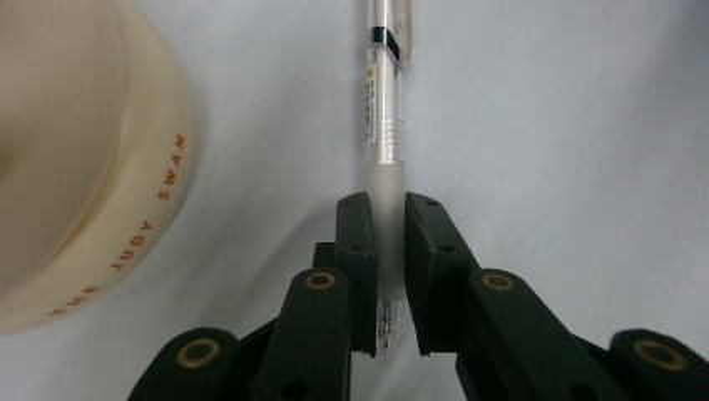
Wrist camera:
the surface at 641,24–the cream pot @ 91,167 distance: 16.2 centimetres
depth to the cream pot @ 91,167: 6.9 centimetres
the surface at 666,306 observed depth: 11.0 centimetres
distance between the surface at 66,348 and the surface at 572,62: 18.4 centimetres
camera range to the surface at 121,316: 11.1 centimetres
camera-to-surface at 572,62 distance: 11.8 centimetres
